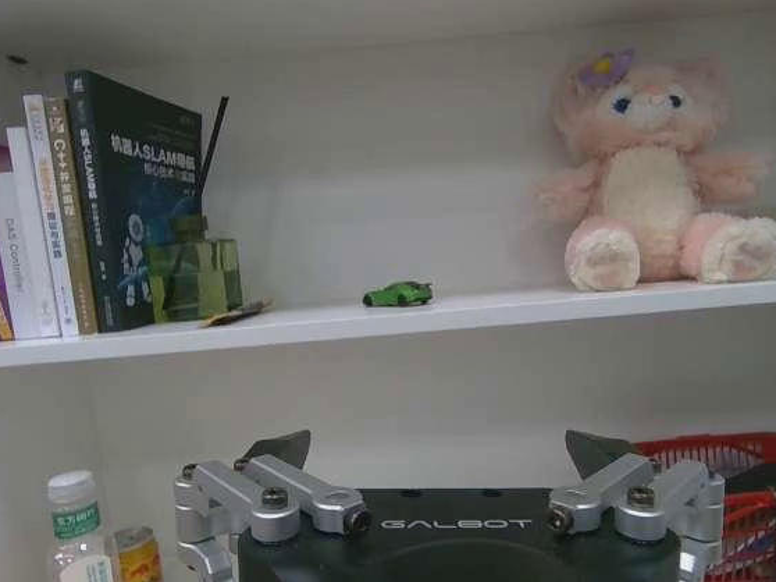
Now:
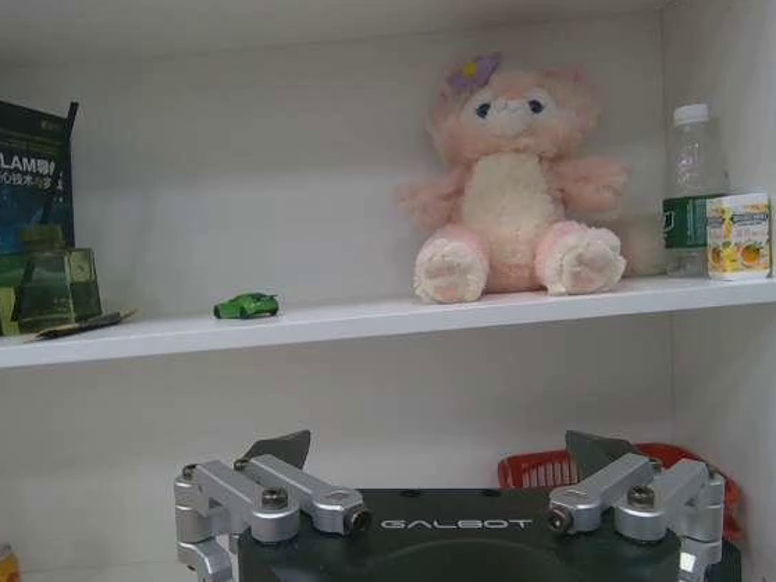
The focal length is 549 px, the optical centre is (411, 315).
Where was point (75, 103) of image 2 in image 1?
[225, 98]
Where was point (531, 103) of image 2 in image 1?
[672, 98]
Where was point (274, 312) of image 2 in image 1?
[425, 300]
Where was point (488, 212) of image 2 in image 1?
[632, 203]
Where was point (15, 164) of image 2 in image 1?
[162, 158]
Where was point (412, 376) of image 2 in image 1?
[529, 366]
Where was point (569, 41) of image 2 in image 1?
[690, 37]
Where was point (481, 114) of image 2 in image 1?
[620, 109]
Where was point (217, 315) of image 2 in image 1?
[368, 303]
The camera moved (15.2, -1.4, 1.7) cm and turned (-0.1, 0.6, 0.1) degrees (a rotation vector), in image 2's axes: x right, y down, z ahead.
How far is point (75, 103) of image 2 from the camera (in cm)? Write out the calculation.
Same point in image 1: (225, 98)
Lens distortion: small
Without the rotation = (225, 98) rotated by (0.1, -0.6, -0.1) degrees = (218, 96)
Shift in x = 218 - 75 = 143 px
Pixels from centre = 218 - 411 = -193 px
Depth = (focal length * move right - pixels from centre * move ahead) / shift = (549 * 15.2 - (-193) * 1.7) / 143 = (8344.8 - (-328.1)) / 143 = 8672.9 / 143 = 60.6 cm
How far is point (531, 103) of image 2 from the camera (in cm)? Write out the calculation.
Same point in image 1: (672, 98)
Lens distortion: small
Without the rotation = (672, 98) rotated by (0.1, -0.6, -0.1) degrees = (665, 98)
Shift in x = 665 - 531 = 134 px
Pixels from centre = 665 - 411 = 254 px
Depth = (focal length * move right - pixels from centre * move ahead) / shift = (549 * 15.2 - 254 * 1.7) / 134 = (8344.8 - 431.8) / 134 = 7913 / 134 = 59.1 cm
